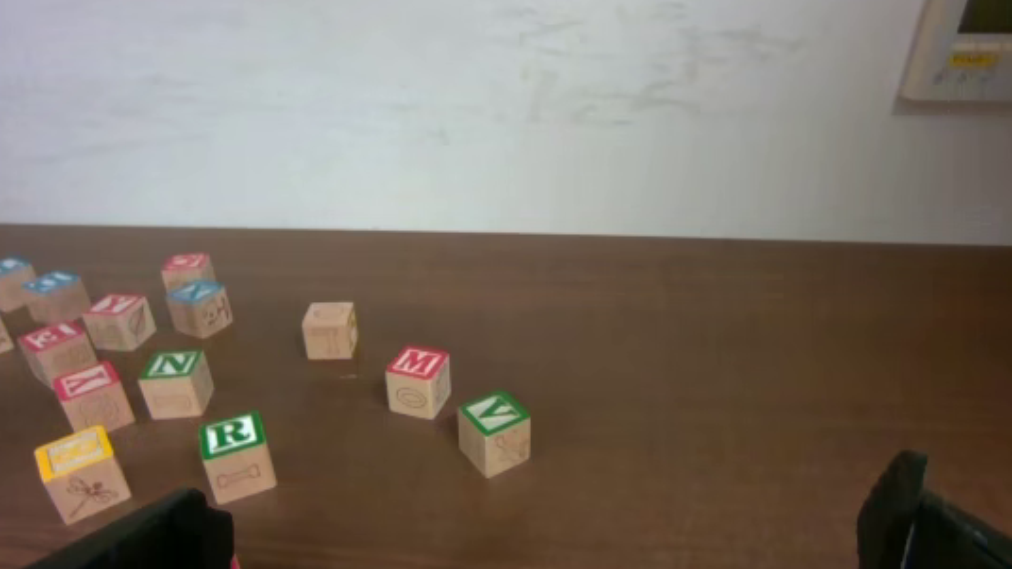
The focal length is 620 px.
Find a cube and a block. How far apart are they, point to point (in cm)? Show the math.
Cube: at (236, 456), depth ~ 31.1 cm
Block: at (76, 462), depth ~ 30.1 cm
Offset in the image plane ~ 7.6 cm
Depth offset = 31.1 - 30.1 = 1.0 cm
Straight-line distance = sqrt(offset in the image plane**2 + depth offset**2) = sqrt(7.6**2 + 1.0**2) = 7.7 cm
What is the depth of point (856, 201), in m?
0.60
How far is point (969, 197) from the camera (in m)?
0.60
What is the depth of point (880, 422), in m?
0.38
